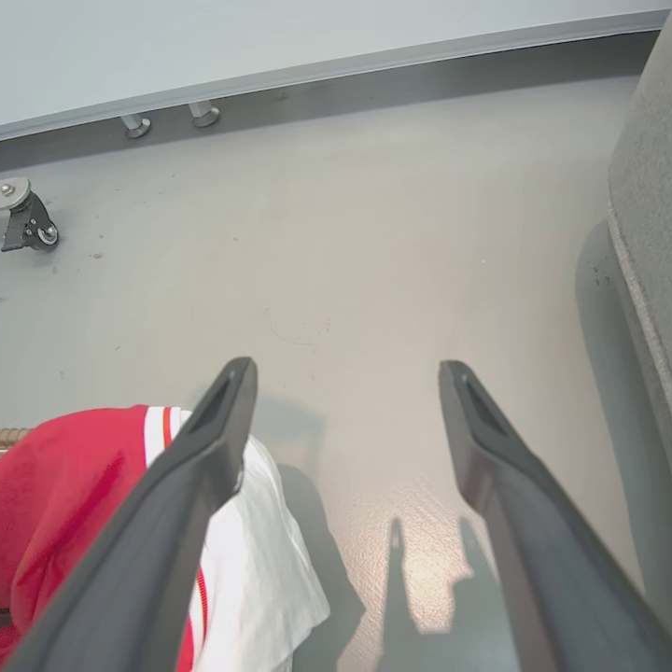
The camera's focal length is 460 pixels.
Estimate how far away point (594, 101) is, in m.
0.490
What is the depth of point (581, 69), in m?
0.518
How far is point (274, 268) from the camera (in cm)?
47.5
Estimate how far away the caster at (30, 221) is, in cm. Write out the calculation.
True size ≈ 6.2 cm
Opposite edges: (30, 193), (30, 247)
Size in the image = 247 - 193 = 54 px
Depth = focal length × true size / size in the image = 460 × 6.2 / 54 = 52.8 cm
